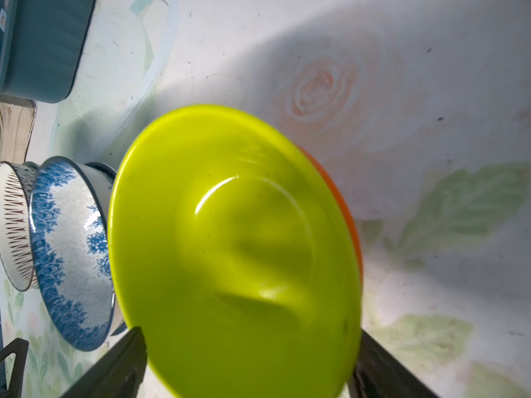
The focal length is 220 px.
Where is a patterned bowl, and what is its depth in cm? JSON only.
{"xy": [16, 220], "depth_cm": 24.8}
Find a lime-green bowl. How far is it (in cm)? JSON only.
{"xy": [213, 242], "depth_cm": 12.8}
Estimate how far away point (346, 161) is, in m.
0.130
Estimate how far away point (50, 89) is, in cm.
26.4
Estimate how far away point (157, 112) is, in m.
0.209
